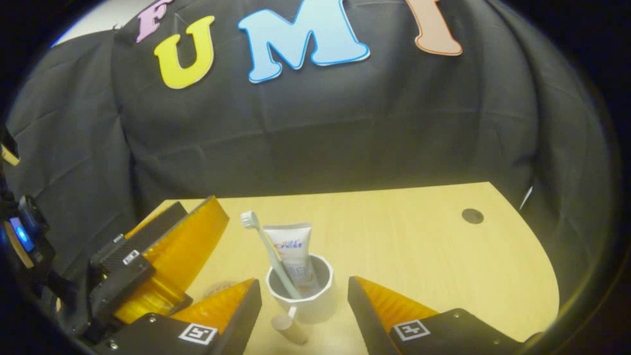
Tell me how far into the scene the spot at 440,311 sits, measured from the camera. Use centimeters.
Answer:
18.7 centimeters
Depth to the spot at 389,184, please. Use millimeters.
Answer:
572 millimeters
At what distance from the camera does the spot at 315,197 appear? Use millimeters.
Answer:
520 millimeters
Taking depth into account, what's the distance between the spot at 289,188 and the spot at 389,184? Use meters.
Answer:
0.302 meters
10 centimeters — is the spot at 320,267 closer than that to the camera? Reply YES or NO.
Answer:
NO
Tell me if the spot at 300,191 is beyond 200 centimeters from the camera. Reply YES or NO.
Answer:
NO
